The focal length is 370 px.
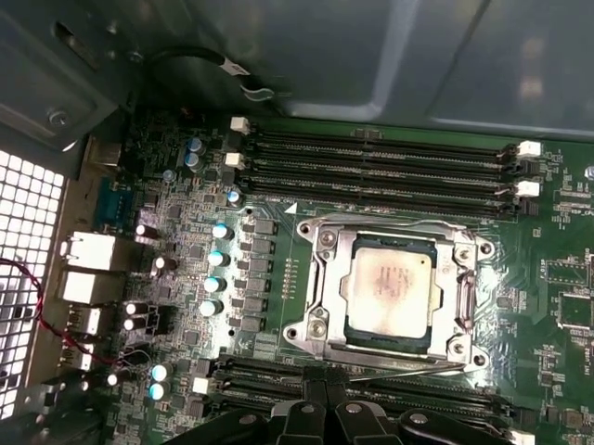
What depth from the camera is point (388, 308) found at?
0.182m

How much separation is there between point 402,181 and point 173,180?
12.8 centimetres

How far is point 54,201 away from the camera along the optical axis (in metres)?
0.172

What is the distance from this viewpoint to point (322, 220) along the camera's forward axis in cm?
19.8

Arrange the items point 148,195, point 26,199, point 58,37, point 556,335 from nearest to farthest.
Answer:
point 58,37
point 26,199
point 556,335
point 148,195

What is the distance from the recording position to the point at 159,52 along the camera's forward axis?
0.157 meters

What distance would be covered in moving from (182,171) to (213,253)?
5.4cm

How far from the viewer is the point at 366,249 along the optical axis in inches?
7.38

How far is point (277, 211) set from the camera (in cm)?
20.2

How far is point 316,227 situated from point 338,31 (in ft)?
0.309

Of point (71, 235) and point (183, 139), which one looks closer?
point (71, 235)

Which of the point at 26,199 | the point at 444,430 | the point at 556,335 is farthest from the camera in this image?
the point at 556,335

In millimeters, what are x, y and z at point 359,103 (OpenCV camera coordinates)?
(33, -66, 195)

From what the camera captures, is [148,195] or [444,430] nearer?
[444,430]

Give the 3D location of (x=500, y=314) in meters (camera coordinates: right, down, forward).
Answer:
(0.103, 0.044, 0.184)

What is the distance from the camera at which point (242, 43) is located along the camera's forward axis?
0.156 meters

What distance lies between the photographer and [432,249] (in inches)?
7.35

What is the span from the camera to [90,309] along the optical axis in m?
0.188

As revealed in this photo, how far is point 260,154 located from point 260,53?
56mm

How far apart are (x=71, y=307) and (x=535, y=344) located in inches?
9.28

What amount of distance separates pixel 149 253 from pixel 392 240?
0.133 m

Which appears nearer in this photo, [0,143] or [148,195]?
[0,143]

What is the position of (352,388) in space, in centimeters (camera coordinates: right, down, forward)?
(2.7, 8.0, 18.2)
